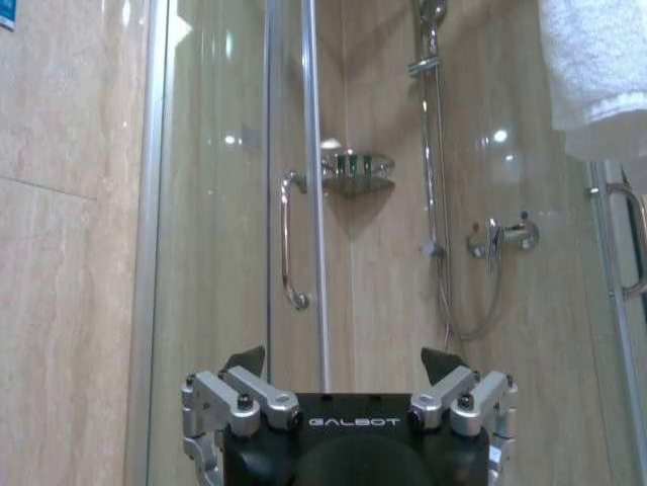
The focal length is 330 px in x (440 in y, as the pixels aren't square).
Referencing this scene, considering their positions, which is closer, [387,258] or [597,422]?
[597,422]

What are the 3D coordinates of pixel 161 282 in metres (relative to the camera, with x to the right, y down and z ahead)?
(-0.334, 0.054, 0.661)

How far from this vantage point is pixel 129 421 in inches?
23.75

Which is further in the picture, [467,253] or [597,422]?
[467,253]

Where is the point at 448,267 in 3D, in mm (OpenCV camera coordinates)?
(375, 49, 1040)

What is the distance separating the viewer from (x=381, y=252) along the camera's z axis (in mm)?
1194

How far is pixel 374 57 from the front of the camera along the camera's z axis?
129.5 centimetres

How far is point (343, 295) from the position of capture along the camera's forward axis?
1.209 m

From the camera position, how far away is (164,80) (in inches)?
28.64

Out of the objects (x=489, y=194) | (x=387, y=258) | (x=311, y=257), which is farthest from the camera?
(x=387, y=258)

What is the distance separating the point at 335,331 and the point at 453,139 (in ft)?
2.015

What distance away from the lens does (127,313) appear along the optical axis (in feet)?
2.114

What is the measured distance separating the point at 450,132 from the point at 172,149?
835mm

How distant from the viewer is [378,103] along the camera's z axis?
1264 mm

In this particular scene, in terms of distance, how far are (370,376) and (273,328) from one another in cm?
77.8

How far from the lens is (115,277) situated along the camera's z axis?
25.17 inches

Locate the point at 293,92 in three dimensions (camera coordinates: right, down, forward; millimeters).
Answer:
(-52, -174, 501)

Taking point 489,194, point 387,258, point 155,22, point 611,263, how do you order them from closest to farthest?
1. point 611,263
2. point 155,22
3. point 489,194
4. point 387,258

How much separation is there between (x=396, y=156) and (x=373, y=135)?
121 millimetres

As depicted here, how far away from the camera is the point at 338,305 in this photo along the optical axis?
1.175 metres

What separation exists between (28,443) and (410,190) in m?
1.056

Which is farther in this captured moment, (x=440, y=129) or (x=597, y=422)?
(x=440, y=129)

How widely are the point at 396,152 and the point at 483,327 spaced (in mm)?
536
